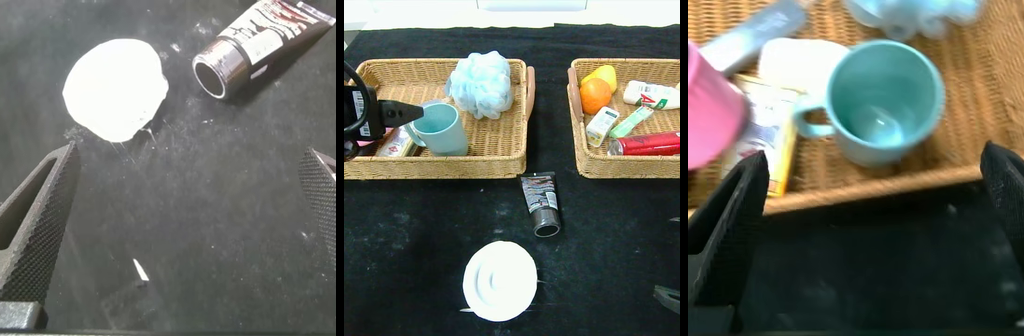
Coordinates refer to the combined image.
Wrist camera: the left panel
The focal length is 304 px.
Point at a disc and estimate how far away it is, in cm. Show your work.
Location: (115, 88)
Edge pixels: (89, 129), (145, 42)
Size in the image = sqrt((145 - 89)**2 + (129 - 42)**2) = 103 px
Physical size ~ 10.6 cm
Distance = focal length * physical size / size in the image = 304 * 10.6 / 103 = 31.3 cm
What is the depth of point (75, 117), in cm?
30.3
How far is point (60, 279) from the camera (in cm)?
28.3
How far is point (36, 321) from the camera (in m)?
0.065
